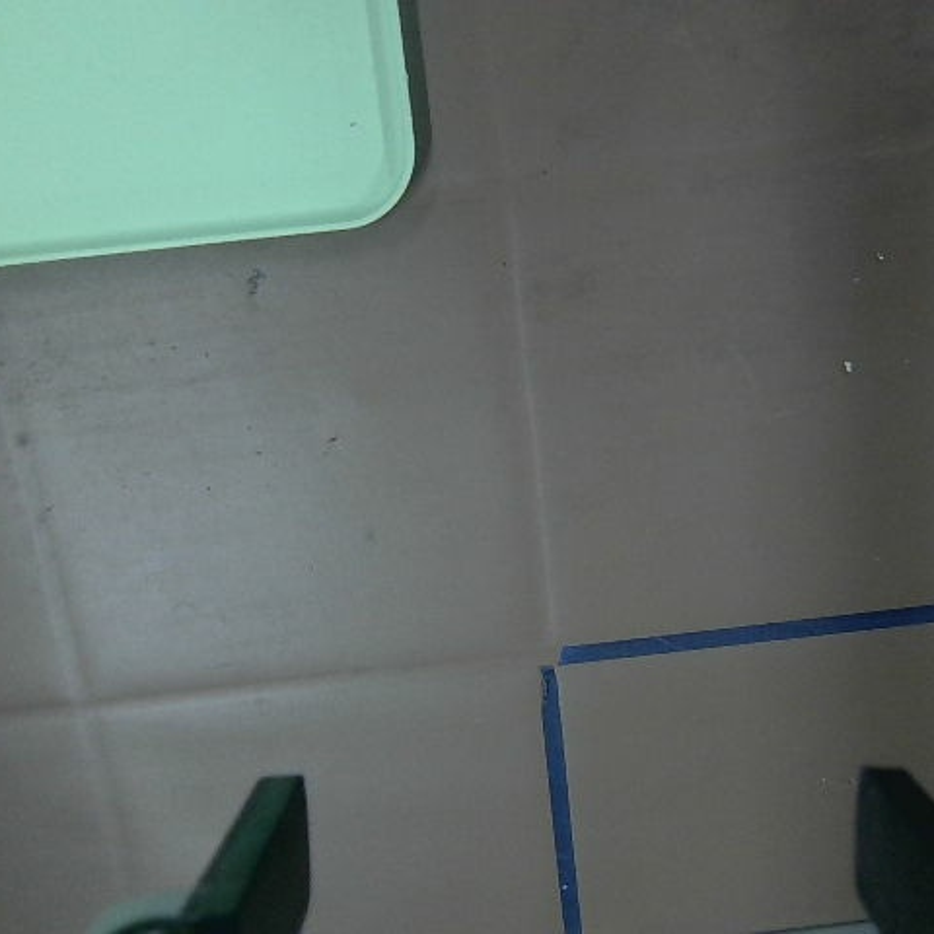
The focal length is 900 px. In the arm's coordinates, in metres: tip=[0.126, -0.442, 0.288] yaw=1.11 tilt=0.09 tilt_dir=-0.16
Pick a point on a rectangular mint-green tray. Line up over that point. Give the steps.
Rectangular mint-green tray: at (59, 127)
Spot straight below the gripper: (523, 477)
Error right in the picture: about -0.199 m
Error up in the picture: about 0.167 m
Picture right, in the arm's axes = (cos(yaw), sin(yaw)) = (cos(1.11), sin(1.11)) = (0.445, 0.896)
Picture up, in the arm's axes = (-sin(yaw), cos(yaw)) = (-0.896, 0.445)
Move = error right * picture right + error up * picture up = -0.199 * (0.445, 0.896) + 0.167 * (-0.896, 0.445) = (-0.238, -0.104) m
Target = tip + move = (0.126, -0.442) + (-0.238, -0.104) = (-0.112, -0.546) m
Distance to move = sqrt((-0.238)^2 + (-0.104)^2) = 0.260 m
Already lined up (within 0.02 m)? 0.260 >= 0.02, so no
